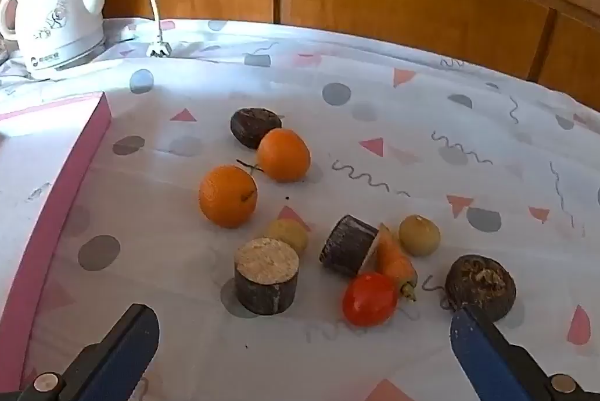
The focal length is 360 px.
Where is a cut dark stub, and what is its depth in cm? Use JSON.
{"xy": [265, 262], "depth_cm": 18.3}
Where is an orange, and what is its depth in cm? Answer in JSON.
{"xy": [226, 191], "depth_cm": 21.4}
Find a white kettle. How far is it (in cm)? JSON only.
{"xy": [58, 13], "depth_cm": 36.9}
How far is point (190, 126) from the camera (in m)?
0.31
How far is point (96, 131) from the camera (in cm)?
27.7
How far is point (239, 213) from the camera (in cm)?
21.8
